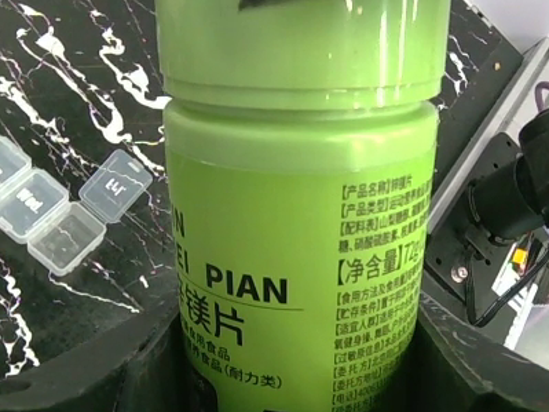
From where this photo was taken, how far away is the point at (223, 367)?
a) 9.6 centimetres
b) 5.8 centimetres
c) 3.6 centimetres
a) 9.6 centimetres
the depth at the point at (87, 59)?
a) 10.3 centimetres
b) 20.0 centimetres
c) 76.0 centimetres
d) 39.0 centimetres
d) 39.0 centimetres
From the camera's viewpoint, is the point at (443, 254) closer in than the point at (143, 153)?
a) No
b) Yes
a) No
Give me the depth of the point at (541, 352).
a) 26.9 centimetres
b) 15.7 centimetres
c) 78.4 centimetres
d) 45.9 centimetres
d) 45.9 centimetres
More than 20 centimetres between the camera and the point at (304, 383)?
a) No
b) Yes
a) No
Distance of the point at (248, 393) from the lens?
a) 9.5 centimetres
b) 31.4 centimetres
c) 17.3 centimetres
a) 9.5 centimetres
